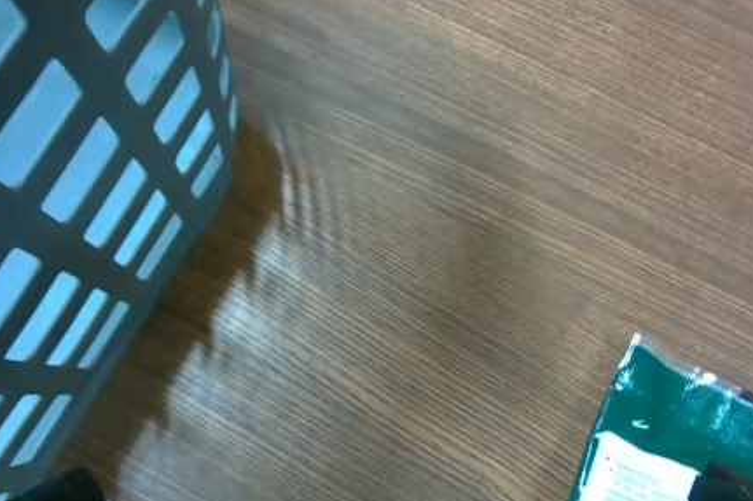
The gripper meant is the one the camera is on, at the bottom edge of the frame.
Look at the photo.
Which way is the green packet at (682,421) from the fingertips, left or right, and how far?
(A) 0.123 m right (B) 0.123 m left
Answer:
(A) 0.123 m right
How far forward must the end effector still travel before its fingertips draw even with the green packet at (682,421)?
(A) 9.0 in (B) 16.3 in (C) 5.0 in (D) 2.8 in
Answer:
(C) 5.0 in
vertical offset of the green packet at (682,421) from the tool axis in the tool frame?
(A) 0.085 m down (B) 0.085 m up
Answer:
(A) 0.085 m down
